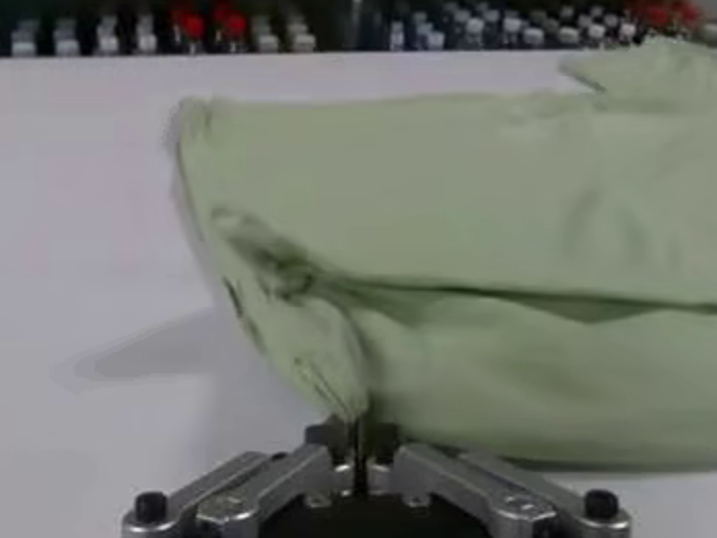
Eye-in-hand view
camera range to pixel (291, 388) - 0.27 metres
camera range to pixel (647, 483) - 0.25 metres
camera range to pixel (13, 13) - 1.27 metres
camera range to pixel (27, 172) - 0.38 metres
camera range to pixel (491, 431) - 0.27 metres
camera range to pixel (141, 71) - 0.51 metres
